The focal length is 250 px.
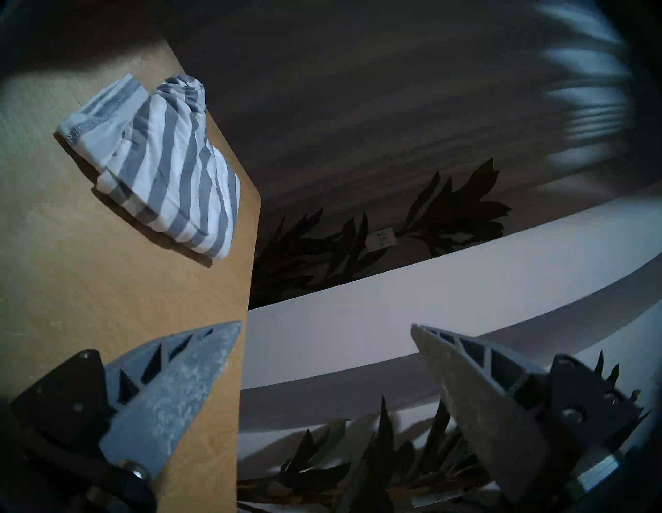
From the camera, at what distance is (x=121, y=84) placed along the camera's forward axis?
21.8 centimetres

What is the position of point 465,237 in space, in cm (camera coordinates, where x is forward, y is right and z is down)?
(104.4, 59.6, -7.3)

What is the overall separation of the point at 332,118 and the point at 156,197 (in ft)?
2.935

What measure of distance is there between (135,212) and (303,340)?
17.36 inches

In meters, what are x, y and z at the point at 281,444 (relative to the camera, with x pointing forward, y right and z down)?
(0.941, -0.187, 0.774)

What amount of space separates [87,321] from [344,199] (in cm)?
113.7

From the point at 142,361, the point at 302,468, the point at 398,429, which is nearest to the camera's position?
the point at 142,361

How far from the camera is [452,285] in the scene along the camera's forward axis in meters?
0.529

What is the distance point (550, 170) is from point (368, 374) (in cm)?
156.4

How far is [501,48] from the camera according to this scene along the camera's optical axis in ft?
2.546

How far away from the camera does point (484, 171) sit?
0.917m

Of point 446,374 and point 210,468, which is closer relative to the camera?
point 446,374

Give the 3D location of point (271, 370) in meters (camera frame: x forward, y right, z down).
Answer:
(0.537, -0.122, 0.255)

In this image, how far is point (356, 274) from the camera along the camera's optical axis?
110.4 cm

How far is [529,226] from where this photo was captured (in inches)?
47.38

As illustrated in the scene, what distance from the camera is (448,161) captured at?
112.3 centimetres

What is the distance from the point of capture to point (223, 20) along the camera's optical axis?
0.669m

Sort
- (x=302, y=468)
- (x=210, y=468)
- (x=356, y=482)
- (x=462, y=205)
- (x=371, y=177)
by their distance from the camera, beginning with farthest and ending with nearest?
(x=371, y=177), (x=462, y=205), (x=302, y=468), (x=356, y=482), (x=210, y=468)

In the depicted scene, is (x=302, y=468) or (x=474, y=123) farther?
(x=474, y=123)

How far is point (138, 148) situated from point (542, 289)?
669mm

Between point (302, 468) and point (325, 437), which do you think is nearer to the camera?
point (302, 468)

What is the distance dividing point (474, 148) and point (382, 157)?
44.6 centimetres

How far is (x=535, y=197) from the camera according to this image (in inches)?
51.15
